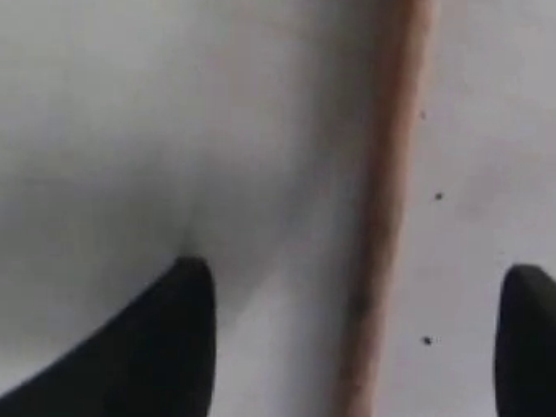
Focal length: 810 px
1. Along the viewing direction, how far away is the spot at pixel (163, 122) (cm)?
10.8cm
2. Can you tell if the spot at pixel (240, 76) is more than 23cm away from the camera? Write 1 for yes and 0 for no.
0
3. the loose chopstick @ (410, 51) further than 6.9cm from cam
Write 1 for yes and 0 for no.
1
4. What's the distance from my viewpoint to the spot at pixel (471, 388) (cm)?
16.3cm
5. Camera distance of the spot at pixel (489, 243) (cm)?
14.0cm
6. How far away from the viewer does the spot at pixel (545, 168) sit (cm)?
13.2cm
